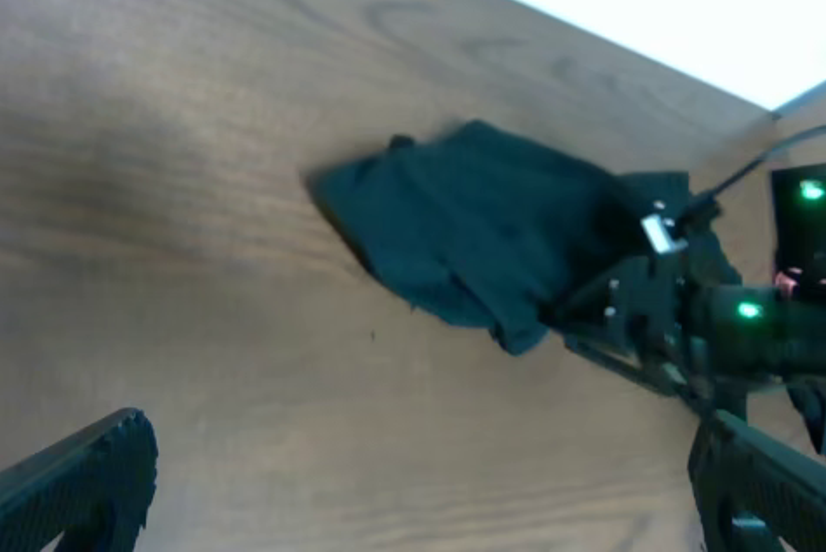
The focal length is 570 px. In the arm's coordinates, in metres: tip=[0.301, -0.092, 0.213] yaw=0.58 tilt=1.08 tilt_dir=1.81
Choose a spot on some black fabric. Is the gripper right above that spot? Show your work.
Black fabric: at (482, 220)
Going straight down, the gripper lands at: (148, 515)
Error right in the image ≈ 0.166 m
Error up in the image ≈ 0.194 m
Image right, in the arm's axes = (cos(yaw), sin(yaw)) = (cos(0.58), sin(0.58)) = (0.836, 0.548)
Image up, in the arm's axes = (-sin(yaw), cos(yaw)) = (-0.548, 0.836)
Move = error right × image right + error up × image up = 0.166 × (0.836, 0.548) + 0.194 × (-0.548, 0.836) = (0.032, 0.253) m
Target = tip + move = (0.301, -0.092) + (0.032, 0.253) = (0.333, 0.161) m
Length of the move = √(0.032² + 0.253²) = 0.255 m
Lined up (within 0.02 m)? 0.255 ≥ 0.02, so no
